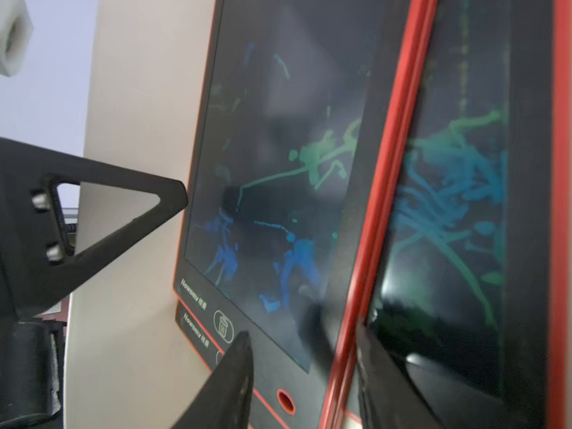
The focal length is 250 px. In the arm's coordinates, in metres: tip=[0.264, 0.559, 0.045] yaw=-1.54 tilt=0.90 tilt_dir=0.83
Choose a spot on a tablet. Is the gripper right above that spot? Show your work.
Tablet: at (316, 57)
Going straight down, the gripper lands at: (320, 336)
Error right in the picture ≈ 0.000 m
Error up in the picture ≈ 0.112 m
Picture right, in the arm's axes = (cos(yaw), sin(yaw)) = (cos(-1.54), sin(-1.54)) = (0.031, -1.000)
Picture up, in the arm's axes = (-sin(yaw), cos(yaw)) = (1.000, 0.031)
Move = error right × picture right + error up × picture up = 0.000 × (0.031, -1.000) + 0.112 × (1.000, 0.031) = (0.112, 0.003) m
Goal = tip + move = (0.264, 0.559) + (0.112, 0.003) = (0.376, 0.562) m
Length of the move = √(0.112² + 0.003²) = 0.112 m
Lined up (within 0.02 m)? 0.112 ≥ 0.02, so no
